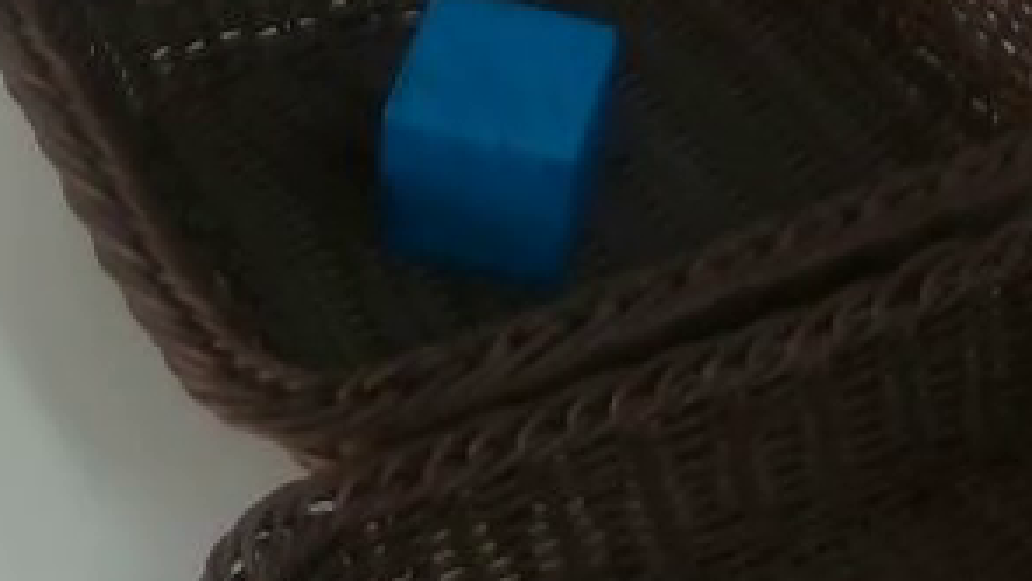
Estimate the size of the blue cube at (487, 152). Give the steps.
True size ≈ 7.1 cm
Edge pixels: (464, 272), (518, 0)
Size in pixels = √((518 − 464)² + (272 − 0)²) = 277 px
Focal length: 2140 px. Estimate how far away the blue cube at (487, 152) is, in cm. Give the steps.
Depth = focal length × true size ÷ size in pixels = 2140 × 7.1 ÷ 277 = 54.9 cm
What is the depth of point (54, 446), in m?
0.546
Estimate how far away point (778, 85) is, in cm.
61.7
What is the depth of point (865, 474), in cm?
52.4
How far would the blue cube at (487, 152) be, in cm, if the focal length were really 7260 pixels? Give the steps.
Depth = focal length × true size ÷ size in pixels = 7260 × 7.1 ÷ 277 = 186.1 cm
